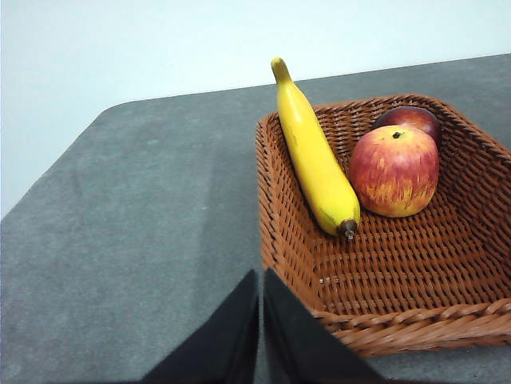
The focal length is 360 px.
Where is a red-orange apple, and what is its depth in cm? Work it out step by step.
Position in the image: (394, 170)
Opposite edges: (394, 125), (394, 217)
Size in pixels = 217 - 125 = 92 px
Real size ≈ 7.6 cm
Distance from the camera = focal length * real size / size in pixels = 360 * 7.6 / 92 = 29.7 cm
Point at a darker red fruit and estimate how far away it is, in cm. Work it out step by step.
Position in the image: (409, 118)
Opposite edges: (383, 114), (439, 128)
Size in pixels = sqrt((439 - 383)^2 + (128 - 114)^2) = 58 px
Real size ≈ 5.1 cm
Distance from the camera = focal length * real size / size in pixels = 360 * 5.1 / 58 = 31.7 cm
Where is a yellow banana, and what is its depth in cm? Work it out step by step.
Position in the image: (315, 156)
Opposite edges: (290, 155), (326, 137)
Size in pixels = sqrt((326 - 290)^2 + (155 - 137)^2) = 40 px
Real size ≈ 3.8 cm
Distance from the camera = focal length * real size / size in pixels = 360 * 3.8 / 40 = 34.2 cm
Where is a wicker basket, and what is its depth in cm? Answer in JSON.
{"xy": [382, 272], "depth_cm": 26.4}
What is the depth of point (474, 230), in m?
0.288
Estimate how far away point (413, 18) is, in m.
0.658
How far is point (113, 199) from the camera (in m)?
0.405
